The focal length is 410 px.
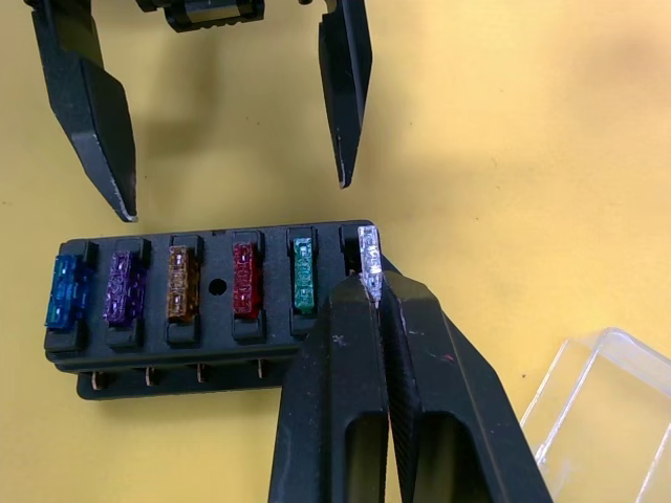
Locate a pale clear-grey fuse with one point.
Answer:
[369, 252]

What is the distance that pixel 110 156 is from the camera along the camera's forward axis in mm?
131

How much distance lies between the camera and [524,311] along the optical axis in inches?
5.72

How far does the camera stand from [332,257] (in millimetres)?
121

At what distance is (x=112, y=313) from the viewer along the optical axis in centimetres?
11.1

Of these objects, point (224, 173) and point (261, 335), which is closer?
point (261, 335)

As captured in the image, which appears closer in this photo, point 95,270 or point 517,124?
point 95,270

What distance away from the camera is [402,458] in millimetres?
66

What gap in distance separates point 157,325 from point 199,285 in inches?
0.63

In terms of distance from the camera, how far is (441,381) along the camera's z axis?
6.2 centimetres

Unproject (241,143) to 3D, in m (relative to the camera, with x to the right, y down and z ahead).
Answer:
(-0.037, -0.043, 0.164)

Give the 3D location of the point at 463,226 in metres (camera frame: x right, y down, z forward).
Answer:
(0.049, -0.009, 0.156)

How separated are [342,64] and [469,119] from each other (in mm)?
68

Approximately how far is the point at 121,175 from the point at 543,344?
154 mm

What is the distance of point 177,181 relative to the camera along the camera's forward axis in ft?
0.521

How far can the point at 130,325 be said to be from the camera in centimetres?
11.4

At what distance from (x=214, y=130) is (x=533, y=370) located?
149mm
